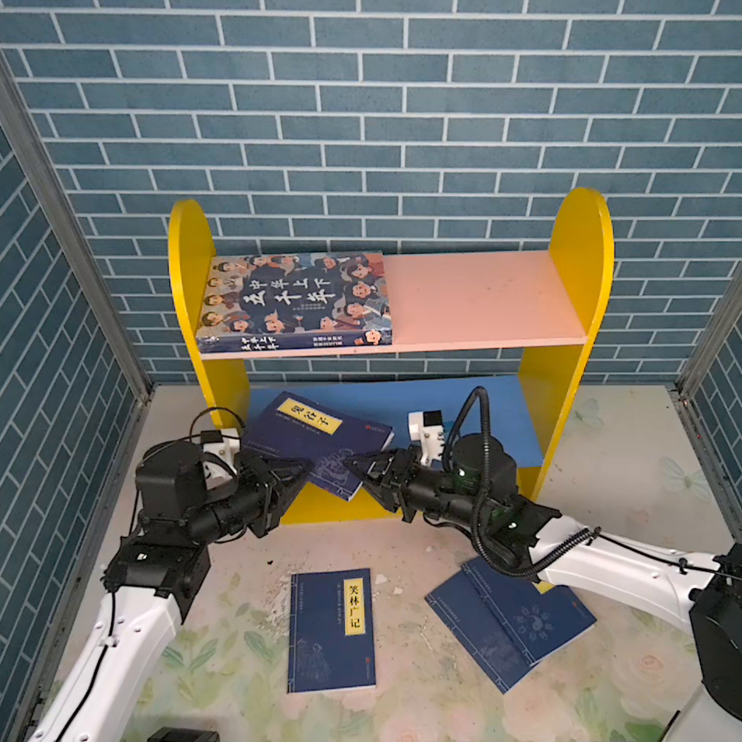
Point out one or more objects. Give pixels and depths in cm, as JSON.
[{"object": "colourful illustrated history book", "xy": [252, 303], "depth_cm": 73.2}, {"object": "navy book", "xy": [332, 647], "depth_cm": 86.8}, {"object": "navy book under", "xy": [460, 600], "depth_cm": 92.1}]
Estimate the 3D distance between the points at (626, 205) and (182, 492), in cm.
84.4
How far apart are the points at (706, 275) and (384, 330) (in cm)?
72.8
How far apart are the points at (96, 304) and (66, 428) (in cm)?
25.0
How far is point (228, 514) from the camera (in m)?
0.651
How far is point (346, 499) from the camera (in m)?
0.729
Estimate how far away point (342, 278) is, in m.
0.769
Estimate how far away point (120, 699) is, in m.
0.466
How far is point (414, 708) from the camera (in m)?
0.828
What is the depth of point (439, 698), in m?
0.831
